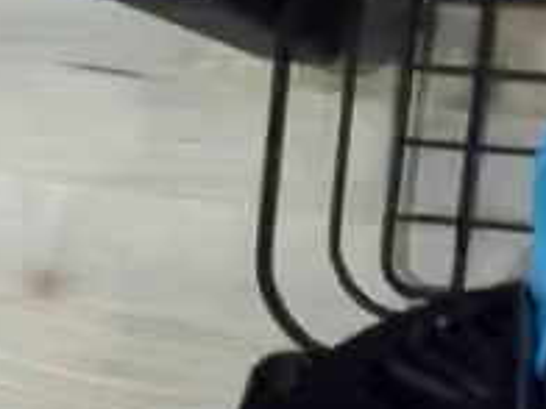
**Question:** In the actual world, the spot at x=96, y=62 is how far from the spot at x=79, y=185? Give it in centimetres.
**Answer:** Just about 4.8 cm.

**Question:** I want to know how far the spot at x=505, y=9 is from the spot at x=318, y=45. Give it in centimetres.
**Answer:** Roughly 7.8 cm in a straight line.

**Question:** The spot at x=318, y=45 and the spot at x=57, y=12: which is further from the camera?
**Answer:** The farther one is the spot at x=57, y=12.

